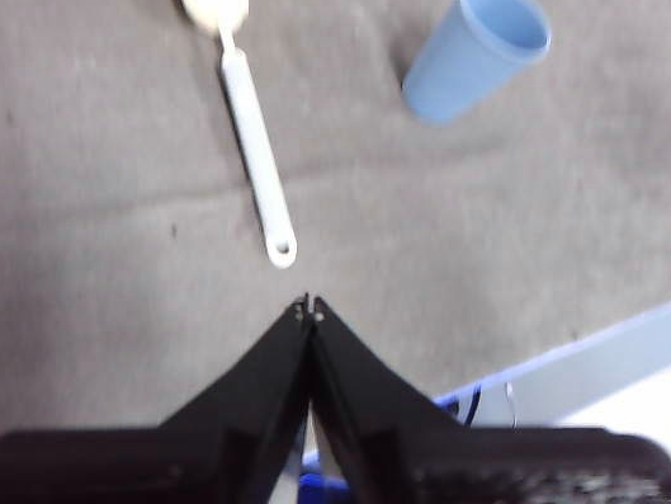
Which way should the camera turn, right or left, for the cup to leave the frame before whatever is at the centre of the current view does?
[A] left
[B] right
A
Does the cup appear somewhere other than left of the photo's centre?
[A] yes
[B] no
A
